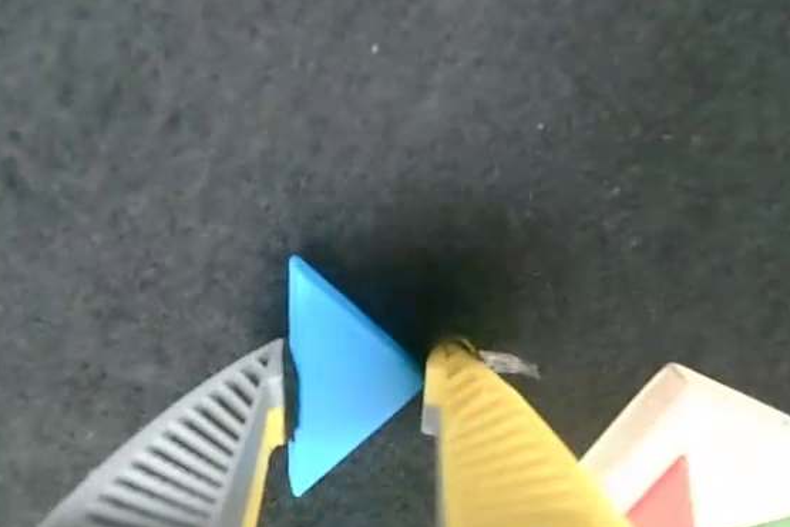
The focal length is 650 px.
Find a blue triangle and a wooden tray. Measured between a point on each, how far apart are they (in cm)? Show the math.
Blue triangle: at (336, 378), depth ≈ 11.5 cm
Wooden tray: at (668, 406), depth ≈ 12.4 cm
Difference across the image ≈ 6.3 cm
Depth difference = 12.4 - 11.5 = 0.9 cm
Straight-line distance = √(difference across the image² + depth difference²) = √(6.3² + 0.9²) = 6.4 cm
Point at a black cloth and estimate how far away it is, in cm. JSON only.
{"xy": [177, 100], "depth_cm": 9.7}
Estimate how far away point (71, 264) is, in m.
0.11
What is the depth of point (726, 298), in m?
0.12
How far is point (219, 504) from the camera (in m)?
0.09
